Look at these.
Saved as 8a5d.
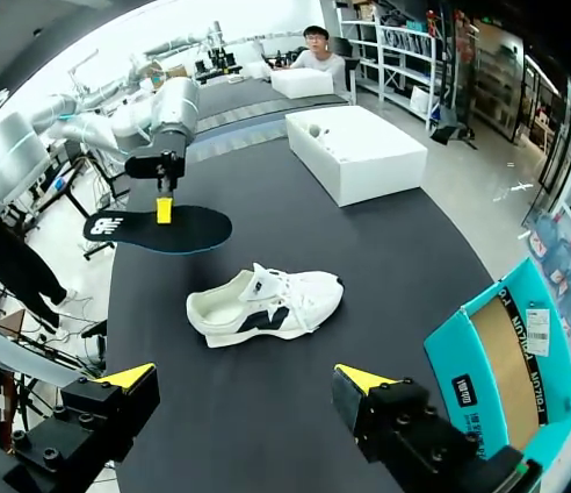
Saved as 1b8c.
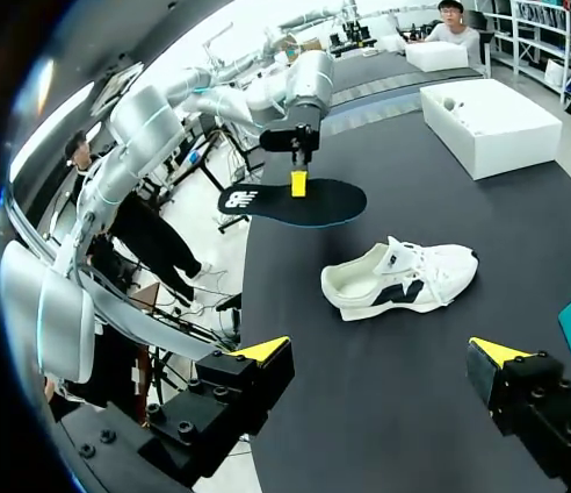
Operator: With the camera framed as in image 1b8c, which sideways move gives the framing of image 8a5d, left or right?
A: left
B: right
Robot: B
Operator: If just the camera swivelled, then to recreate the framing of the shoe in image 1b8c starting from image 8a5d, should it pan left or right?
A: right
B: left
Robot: B
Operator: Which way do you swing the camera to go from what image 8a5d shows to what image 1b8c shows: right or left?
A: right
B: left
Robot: B
